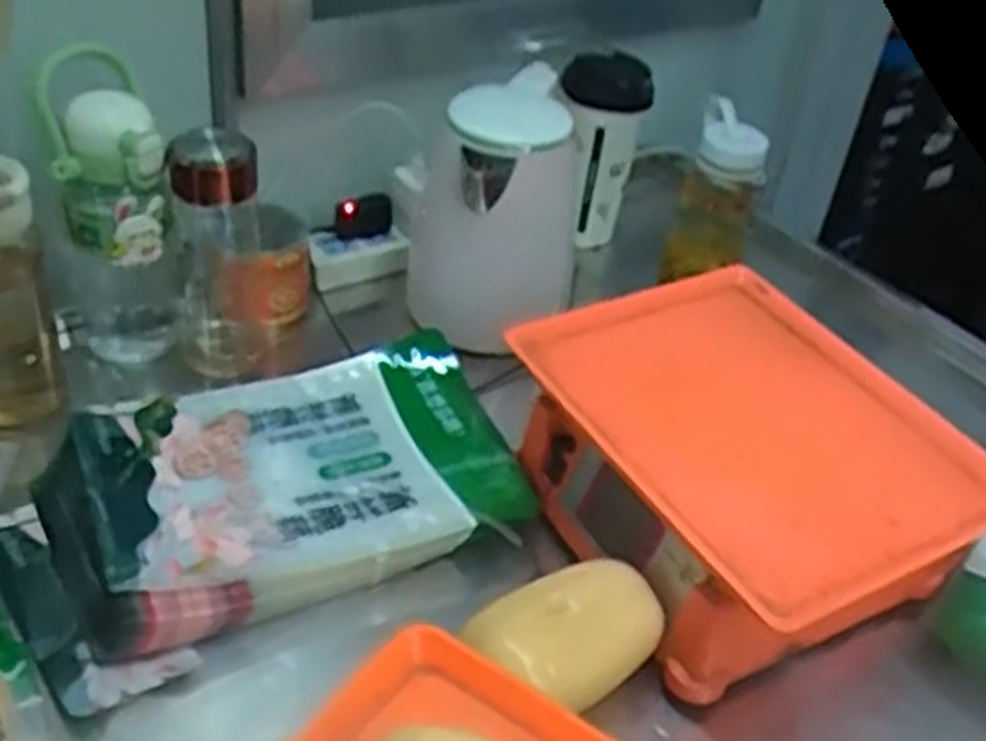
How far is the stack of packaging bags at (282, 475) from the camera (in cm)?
77.3
